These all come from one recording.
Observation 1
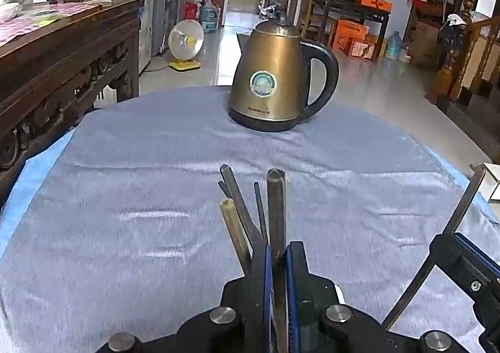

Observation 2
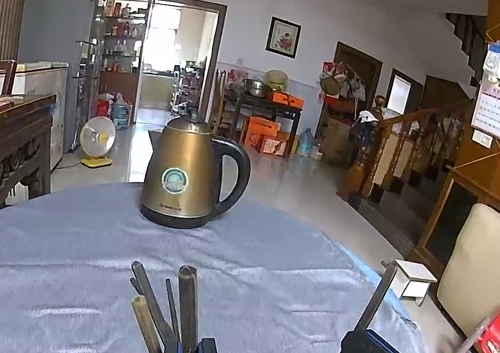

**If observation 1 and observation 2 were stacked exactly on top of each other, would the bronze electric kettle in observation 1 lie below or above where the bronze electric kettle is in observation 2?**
above

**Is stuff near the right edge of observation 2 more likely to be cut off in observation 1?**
yes

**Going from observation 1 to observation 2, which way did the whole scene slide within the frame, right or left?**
left

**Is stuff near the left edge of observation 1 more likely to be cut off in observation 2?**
yes

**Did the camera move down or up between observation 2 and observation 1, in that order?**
down

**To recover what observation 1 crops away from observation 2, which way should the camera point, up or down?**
up

